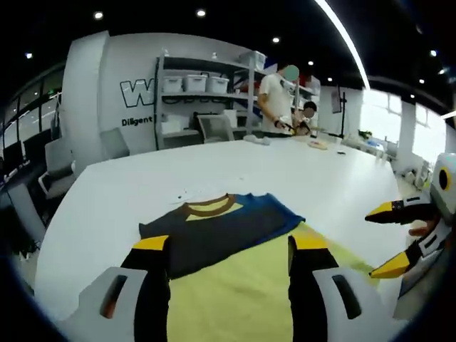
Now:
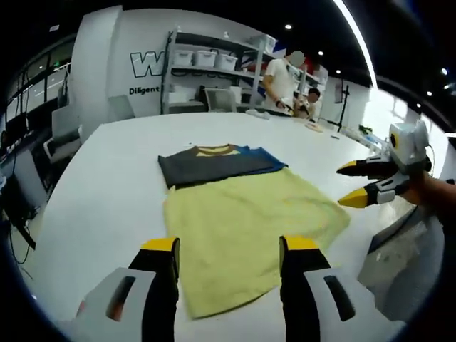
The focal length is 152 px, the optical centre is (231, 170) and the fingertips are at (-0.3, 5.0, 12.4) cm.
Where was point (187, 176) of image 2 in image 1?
[174, 261]
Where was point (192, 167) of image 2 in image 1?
[181, 243]
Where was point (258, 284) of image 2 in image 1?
out of view
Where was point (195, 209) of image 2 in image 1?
[189, 312]
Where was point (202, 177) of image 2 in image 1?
[195, 262]
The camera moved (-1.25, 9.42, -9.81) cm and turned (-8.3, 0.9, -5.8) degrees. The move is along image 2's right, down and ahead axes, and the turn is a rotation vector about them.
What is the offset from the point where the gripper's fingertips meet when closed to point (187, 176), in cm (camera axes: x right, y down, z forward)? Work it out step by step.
Same point in image 1: (174, 261)
Lens distortion: too large to triangulate
Depth by eye ≈ 31.6 cm
Right of the camera ≈ -9.6 cm
Down from the camera ≈ 1.2 cm
Offset = (right, down, depth) − fingertips = (-9.6, 1.2, 31.6) − (-0.3, 5.0, 12.4) = (-9.3, -3.8, 19.2) cm
Would the fingertips close on that exact spot? no
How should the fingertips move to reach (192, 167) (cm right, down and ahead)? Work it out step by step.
Same point in image 1: (181, 243)
Lens distortion: too large to triangulate
Depth by eye ≈ 35.9 cm
Right of the camera ≈ -9.6 cm
Down from the camera ≈ -0.9 cm
Offset = (right, down, depth) − fingertips = (-9.6, -0.9, 35.9) − (-0.3, 5.0, 12.4) = (-9.3, -5.9, 23.5) cm
Would the fingertips close on that exact spot? no
